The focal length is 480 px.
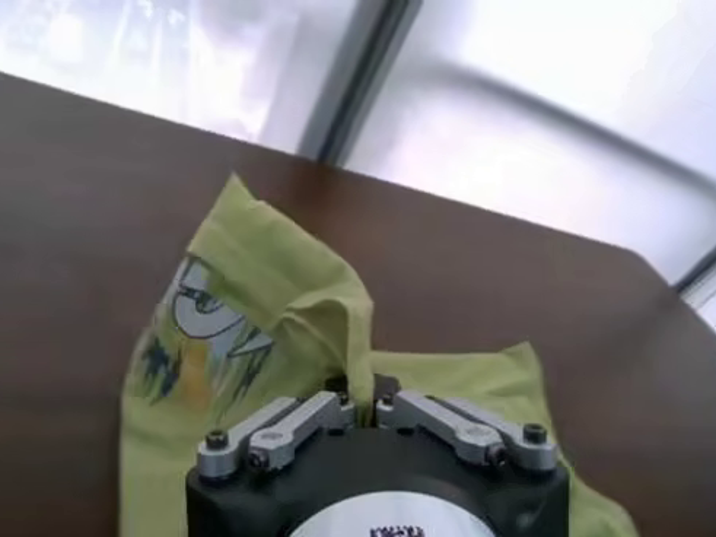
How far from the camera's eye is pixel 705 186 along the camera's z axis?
1132mm

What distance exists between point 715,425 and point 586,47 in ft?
1.991

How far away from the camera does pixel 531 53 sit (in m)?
0.798

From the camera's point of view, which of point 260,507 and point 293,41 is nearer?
point 260,507

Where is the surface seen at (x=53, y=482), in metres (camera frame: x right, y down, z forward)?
(-0.171, 0.120, 0.261)

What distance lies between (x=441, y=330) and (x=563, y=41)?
0.582 metres

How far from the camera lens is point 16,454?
0.862ft

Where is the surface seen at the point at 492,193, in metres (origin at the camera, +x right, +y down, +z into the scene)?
(0.273, -0.153, 0.987)

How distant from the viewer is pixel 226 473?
0.151 metres

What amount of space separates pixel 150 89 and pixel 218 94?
0.307 feet

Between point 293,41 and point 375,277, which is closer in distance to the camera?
point 375,277

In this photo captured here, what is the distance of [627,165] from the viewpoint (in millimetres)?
1027

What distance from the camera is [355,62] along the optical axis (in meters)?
0.731

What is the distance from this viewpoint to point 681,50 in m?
0.865

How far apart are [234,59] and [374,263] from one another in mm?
379

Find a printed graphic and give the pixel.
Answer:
(203,315)

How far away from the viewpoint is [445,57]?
0.766m
